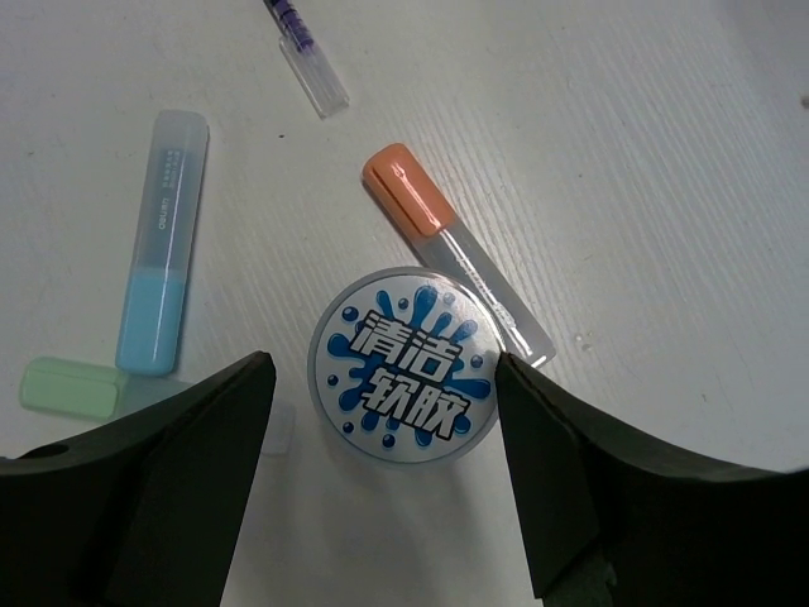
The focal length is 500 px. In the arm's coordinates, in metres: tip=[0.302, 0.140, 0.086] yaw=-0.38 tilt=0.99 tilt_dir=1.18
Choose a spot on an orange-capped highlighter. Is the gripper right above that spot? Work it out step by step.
Orange-capped highlighter: at (395, 176)
Spot straight below the gripper: (384, 366)
Offset right in the picture: about 0.002 m
Offset up in the picture: about 0.082 m
Picture right, in the arm's axes = (cos(yaw), sin(yaw)) = (cos(-0.38), sin(-0.38)) = (0.929, -0.371)
Picture up, in the arm's axes = (-sin(yaw), cos(yaw)) = (0.371, 0.929)
Move = offset right * picture right + offset up * picture up = 0.002 * (0.929, -0.371) + 0.082 * (0.371, 0.929) = (0.032, 0.075) m
Target = tip + move = (0.302, 0.140) + (0.032, 0.075) = (0.334, 0.215) m
Length of the move = sqrt(0.032^2 + 0.075^2) = 0.082 m
Lined up (within 0.02 m)? 0.082 >= 0.02, so no
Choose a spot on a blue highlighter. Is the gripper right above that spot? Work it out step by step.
Blue highlighter: at (161, 258)
Spot straight below the gripper: (384, 366)
Offset right in the picture: about -0.098 m
Offset up in the picture: about 0.045 m
Picture right, in the arm's axes = (cos(yaw), sin(yaw)) = (cos(-0.38), sin(-0.38)) = (0.929, -0.371)
Picture up, in the arm's axes = (-sin(yaw), cos(yaw)) = (0.371, 0.929)
Move = offset right * picture right + offset up * picture up = -0.098 * (0.929, -0.371) + 0.045 * (0.371, 0.929) = (-0.074, 0.078) m
Target = tip + move = (0.302, 0.140) + (-0.074, 0.078) = (0.228, 0.218) m
Length of the move = sqrt((-0.074)^2 + 0.078^2) = 0.108 m
Lined up (within 0.02 m)? 0.108 >= 0.02, so no
